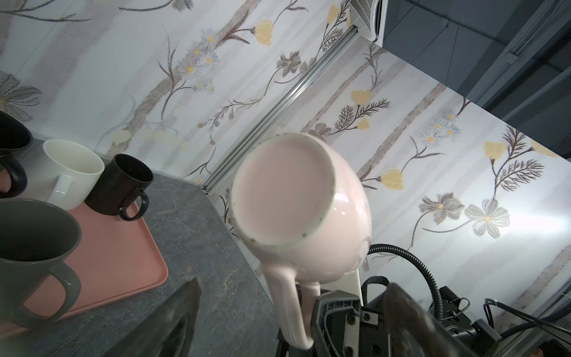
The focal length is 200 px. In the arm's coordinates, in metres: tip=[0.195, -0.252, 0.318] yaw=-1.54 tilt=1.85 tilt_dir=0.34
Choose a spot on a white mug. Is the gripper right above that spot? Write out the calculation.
White mug: pixel (62, 166)
Where the gripper would land: below the image
Error right in the image: about -0.285 m
Error up in the image: about 0.223 m
Image right, in the arm's axes = (cos(yaw), sin(yaw)) = (cos(-1.54), sin(-1.54)) = (0.031, -1.000)
Image up, in the arm's axes = (-sin(yaw), cos(yaw)) = (1.000, 0.031)
Move = error right * image right + error up * image up = -0.285 * (0.031, -1.000) + 0.223 * (1.000, 0.031) = (0.214, 0.292) m
Goal = tip + move = (0.195, -0.252) + (0.214, 0.292) = (0.409, 0.040) m
Distance to move = sqrt(0.214^2 + 0.292^2) = 0.362 m
Lined up (within 0.02 m)? 0.362 >= 0.02, so no
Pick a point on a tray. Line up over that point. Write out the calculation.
Tray: pixel (116, 261)
Where the gripper would land: below the image
Error right in the image: about -0.144 m
Error up in the image: about 0.269 m
Image right, in the arm's axes = (cos(yaw), sin(yaw)) = (cos(-1.54), sin(-1.54)) = (0.031, -1.000)
Image up, in the arm's axes = (-sin(yaw), cos(yaw)) = (1.000, 0.031)
Move = error right * image right + error up * image up = -0.144 * (0.031, -1.000) + 0.269 * (1.000, 0.031) = (0.265, 0.152) m
Goal = tip + move = (0.195, -0.252) + (0.265, 0.152) = (0.460, -0.100) m
Distance to move = sqrt(0.265^2 + 0.152^2) = 0.305 m
Already lined up (within 0.02 m)? 0.305 >= 0.02, so no
